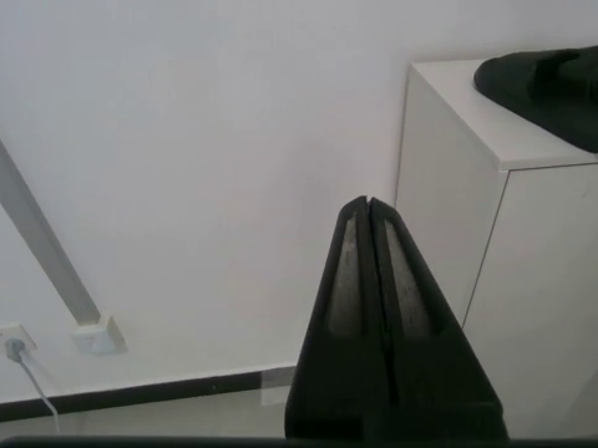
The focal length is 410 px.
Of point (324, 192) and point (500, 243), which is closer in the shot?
point (500, 243)

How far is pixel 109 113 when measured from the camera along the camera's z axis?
55.4 cm

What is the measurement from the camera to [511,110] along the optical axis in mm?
399

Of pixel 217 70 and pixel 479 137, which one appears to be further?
pixel 217 70

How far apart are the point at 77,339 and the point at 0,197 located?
30.8 centimetres

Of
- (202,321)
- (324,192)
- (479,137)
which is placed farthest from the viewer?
(202,321)

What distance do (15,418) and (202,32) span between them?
37.53 inches

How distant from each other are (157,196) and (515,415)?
0.665 metres

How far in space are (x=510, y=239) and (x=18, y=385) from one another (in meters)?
1.001

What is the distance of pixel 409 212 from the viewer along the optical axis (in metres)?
0.600

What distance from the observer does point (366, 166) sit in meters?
0.630

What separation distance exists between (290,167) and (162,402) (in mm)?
682

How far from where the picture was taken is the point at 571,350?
20.51 inches

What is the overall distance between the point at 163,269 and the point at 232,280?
0.120 metres

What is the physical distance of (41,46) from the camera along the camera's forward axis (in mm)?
503

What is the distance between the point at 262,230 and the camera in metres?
0.693

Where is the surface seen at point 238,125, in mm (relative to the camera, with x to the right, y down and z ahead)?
(-82, -138, 575)

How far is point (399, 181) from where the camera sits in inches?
25.19

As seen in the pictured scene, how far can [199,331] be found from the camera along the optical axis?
842 mm

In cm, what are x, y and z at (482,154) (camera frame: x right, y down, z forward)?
(16.8, -6.3, 35.6)

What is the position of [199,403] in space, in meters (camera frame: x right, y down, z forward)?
(-0.228, 0.420, 0.960)

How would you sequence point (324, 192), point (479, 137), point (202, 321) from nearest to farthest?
point (479, 137), point (324, 192), point (202, 321)

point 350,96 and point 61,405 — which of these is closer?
point 350,96
